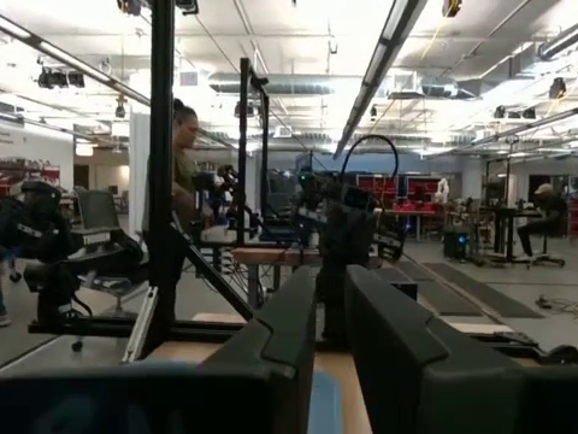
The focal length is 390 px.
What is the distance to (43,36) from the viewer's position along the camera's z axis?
4418mm

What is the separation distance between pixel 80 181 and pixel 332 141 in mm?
3507

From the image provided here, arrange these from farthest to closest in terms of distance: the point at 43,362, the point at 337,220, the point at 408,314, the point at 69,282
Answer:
1. the point at 43,362
2. the point at 69,282
3. the point at 337,220
4. the point at 408,314

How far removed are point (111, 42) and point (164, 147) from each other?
4481mm

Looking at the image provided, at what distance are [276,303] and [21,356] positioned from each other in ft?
10.78

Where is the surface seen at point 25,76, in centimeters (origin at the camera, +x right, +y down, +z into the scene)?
(-333.3, -178.0, 498.2)

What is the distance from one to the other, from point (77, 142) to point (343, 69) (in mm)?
3738

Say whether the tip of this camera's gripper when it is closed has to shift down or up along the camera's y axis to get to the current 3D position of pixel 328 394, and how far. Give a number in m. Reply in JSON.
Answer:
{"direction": "down", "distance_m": 0.241}

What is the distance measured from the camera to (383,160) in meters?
5.30

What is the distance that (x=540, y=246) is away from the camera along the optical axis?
5723mm

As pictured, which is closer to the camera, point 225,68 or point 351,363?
point 351,363

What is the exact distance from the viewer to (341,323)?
787 millimetres

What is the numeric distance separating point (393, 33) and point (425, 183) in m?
2.59

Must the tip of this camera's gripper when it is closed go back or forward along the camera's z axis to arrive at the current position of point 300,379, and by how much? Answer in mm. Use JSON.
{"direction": "back", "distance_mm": 45}

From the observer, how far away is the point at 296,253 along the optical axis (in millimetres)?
2123

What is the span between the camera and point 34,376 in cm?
3.4

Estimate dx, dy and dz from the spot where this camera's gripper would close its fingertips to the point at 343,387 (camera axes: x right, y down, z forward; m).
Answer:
(0.074, 0.254, 0.509)

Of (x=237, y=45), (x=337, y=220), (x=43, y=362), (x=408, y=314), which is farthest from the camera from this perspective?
(x=237, y=45)

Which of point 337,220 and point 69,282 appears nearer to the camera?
point 337,220

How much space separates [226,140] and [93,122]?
1.85 m

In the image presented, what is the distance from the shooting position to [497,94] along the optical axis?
540.9 cm

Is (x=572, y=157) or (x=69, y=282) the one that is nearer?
(x=69, y=282)

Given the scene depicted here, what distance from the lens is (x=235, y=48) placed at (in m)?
4.71

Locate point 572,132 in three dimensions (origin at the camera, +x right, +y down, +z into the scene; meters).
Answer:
(4.132, -1.236, 5.477)

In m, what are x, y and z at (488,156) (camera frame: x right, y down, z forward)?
(3.018, -0.920, 5.760)

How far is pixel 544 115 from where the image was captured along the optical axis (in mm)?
5516

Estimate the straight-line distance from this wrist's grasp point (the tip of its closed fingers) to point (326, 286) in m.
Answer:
0.65
